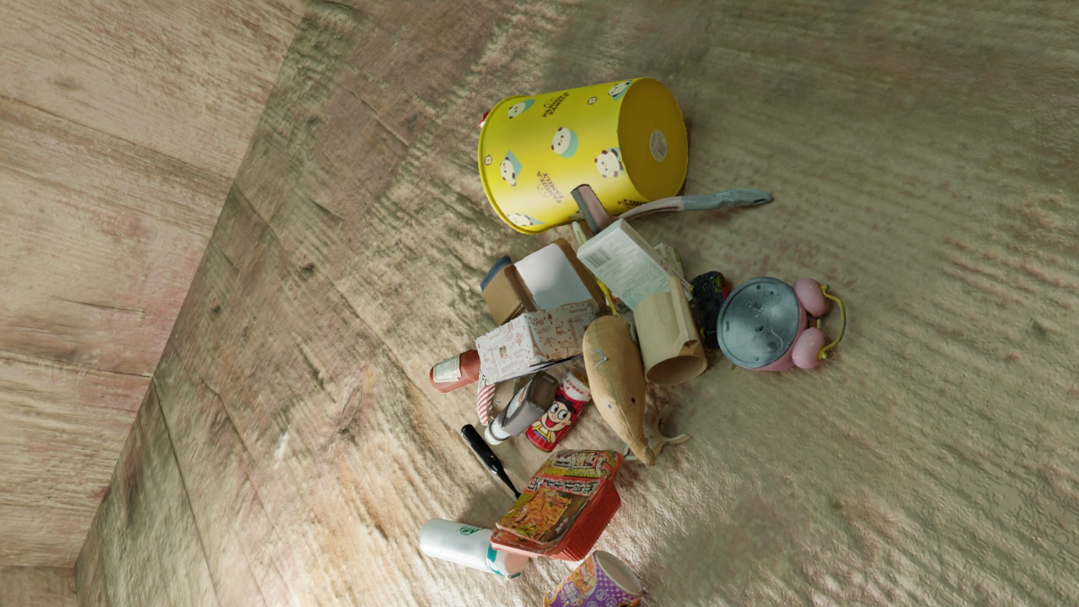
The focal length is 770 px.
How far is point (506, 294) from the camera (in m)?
1.393
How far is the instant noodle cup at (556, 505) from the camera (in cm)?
109.3
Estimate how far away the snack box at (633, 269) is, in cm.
109.8
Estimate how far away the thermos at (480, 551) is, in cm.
127.0
